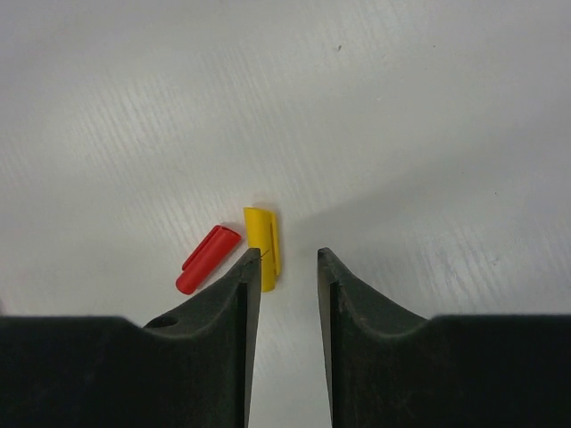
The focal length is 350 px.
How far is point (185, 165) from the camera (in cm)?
17.4
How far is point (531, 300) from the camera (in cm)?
16.0
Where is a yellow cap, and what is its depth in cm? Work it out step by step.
Location: (260, 220)
Endpoints: (259, 209), (269, 290)
Apparent size = sqrt((269 - 259)^2 + (290 - 209)^2) = 82 px
Actual size: about 4.0 cm
Distance from the camera = focal length * actual size / apparent size = 350 * 4.0 / 82 = 17.1 cm
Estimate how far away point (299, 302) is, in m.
0.18
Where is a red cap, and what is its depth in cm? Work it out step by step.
Location: (220, 241)
Endpoints: (194, 249), (215, 267)
Apparent size = sqrt((215 - 194)^2 + (267 - 249)^2) = 28 px
Actual size: about 1.4 cm
Distance from the camera = focal length * actual size / apparent size = 350 * 1.4 / 28 = 17.5 cm
